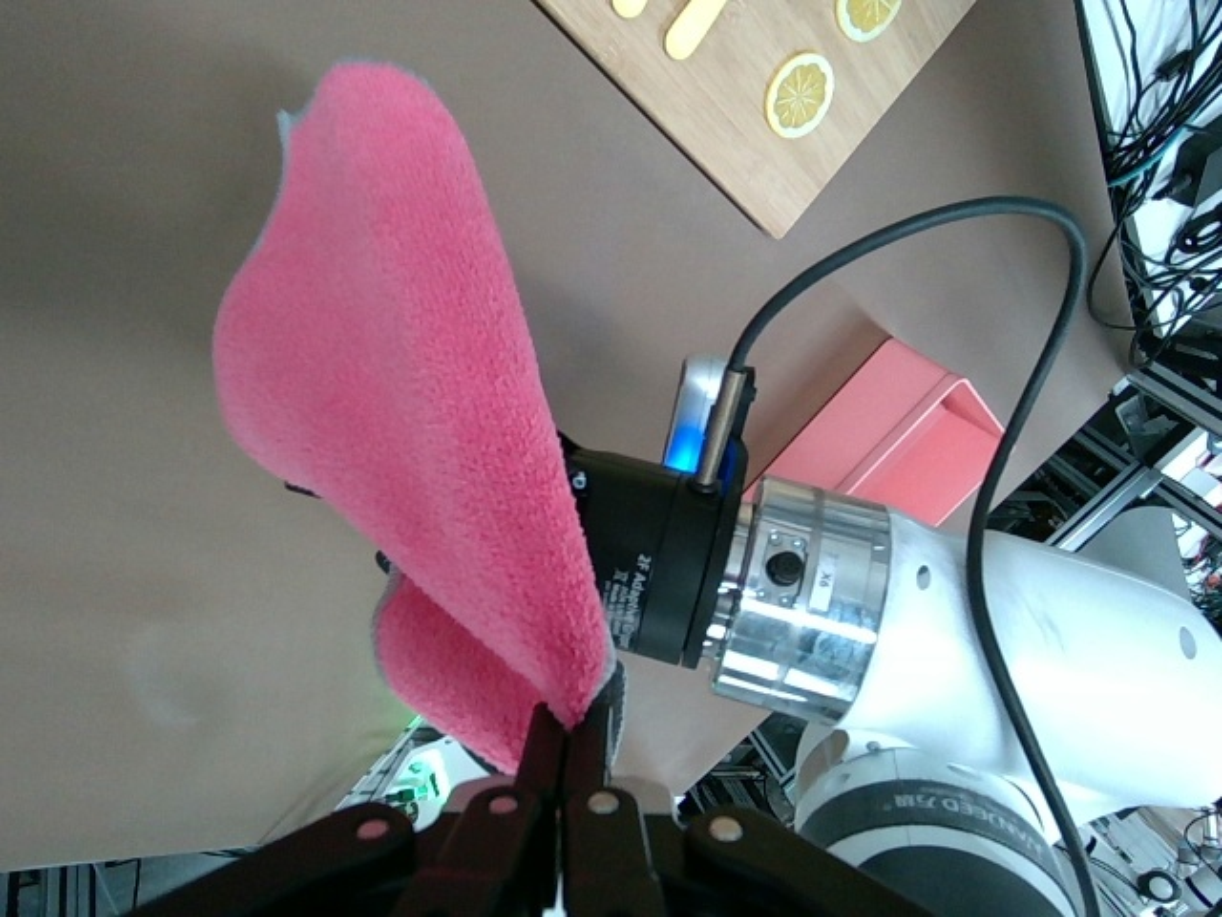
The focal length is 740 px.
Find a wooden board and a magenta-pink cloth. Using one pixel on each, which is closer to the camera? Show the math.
Wooden board: at (707, 96), depth ≈ 49.9 cm
Magenta-pink cloth: at (379, 383), depth ≈ 16.3 cm
Compare the depths: 16.3 < 49.9
Closer to the camera: magenta-pink cloth
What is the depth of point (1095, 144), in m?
0.767
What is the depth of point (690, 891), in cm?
10.7
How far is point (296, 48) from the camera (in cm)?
39.5
